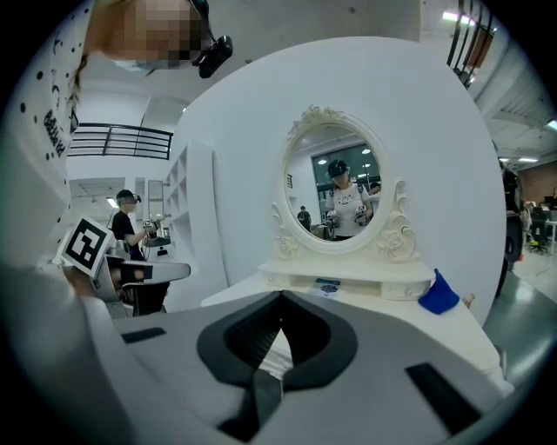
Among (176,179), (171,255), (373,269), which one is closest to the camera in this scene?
(373,269)

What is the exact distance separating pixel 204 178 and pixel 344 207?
1154mm

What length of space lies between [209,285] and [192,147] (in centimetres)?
125.8

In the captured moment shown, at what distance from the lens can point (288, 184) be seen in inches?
27.29

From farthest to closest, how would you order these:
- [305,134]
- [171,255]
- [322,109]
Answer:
[171,255] → [305,134] → [322,109]

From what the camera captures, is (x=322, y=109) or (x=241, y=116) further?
(x=241, y=116)

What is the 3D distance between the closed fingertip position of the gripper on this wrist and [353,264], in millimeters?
515

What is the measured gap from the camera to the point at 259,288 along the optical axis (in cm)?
61.5

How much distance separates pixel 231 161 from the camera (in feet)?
3.179

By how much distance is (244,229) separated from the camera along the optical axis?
94.2cm

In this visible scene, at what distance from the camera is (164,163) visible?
2.327 metres

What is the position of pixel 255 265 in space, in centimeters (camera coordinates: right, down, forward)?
(-17.3, 29.4, 90.6)

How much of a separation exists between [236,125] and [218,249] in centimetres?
110.0

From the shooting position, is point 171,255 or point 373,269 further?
point 171,255

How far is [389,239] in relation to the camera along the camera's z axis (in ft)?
1.387

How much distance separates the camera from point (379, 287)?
0.432 metres

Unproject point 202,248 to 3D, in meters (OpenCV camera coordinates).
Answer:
(-0.657, 0.202, 1.015)

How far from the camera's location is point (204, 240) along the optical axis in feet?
3.396

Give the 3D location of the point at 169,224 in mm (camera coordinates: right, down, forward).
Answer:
(-1482, 4, 1464)

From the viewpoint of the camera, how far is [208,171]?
110.3 cm

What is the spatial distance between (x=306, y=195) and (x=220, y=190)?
31.92 inches

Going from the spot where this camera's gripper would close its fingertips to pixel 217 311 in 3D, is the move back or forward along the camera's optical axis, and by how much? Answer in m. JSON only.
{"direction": "back", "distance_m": 0.039}

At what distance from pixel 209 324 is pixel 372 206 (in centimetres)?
60.6

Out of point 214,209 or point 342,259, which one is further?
point 214,209

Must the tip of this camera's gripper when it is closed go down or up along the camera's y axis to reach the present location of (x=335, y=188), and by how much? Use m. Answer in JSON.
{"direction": "up", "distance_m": 0.218}

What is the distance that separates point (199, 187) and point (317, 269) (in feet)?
3.684

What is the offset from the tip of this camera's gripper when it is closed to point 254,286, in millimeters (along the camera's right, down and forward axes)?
(-123, 268, 531)
